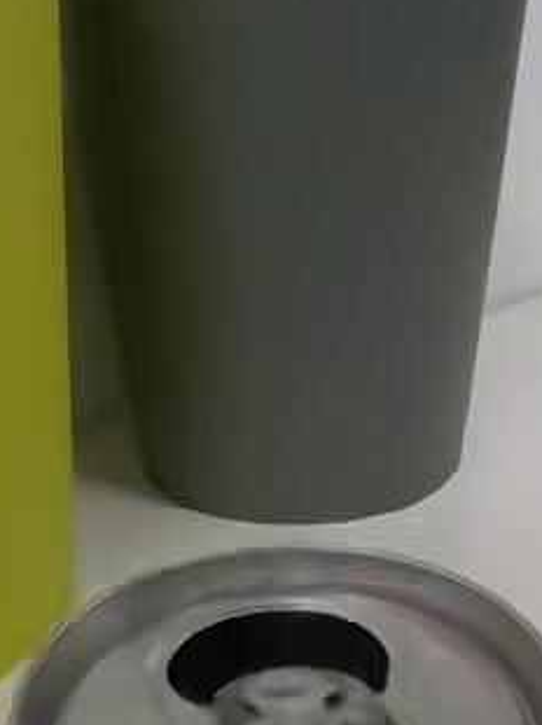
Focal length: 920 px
<question>What depth would a depth sensor at the camera report for the gray bin at pixel column 314, row 204 in mm? If something is missing from the image, reply 'unknown'.</question>
<answer>Approximately 333 mm.</answer>
